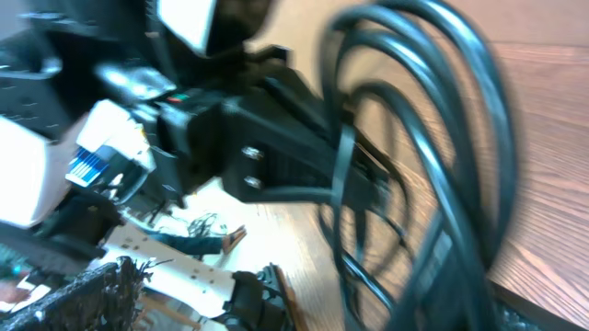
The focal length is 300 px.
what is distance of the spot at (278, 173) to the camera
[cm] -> 15.8 cm
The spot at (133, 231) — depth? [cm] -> 41.4 cm
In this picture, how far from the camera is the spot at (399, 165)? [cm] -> 65.0 cm
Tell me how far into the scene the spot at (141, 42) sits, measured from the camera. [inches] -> 6.7 in
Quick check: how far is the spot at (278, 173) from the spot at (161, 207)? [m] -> 3.961 m
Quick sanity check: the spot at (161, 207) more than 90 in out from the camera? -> Yes
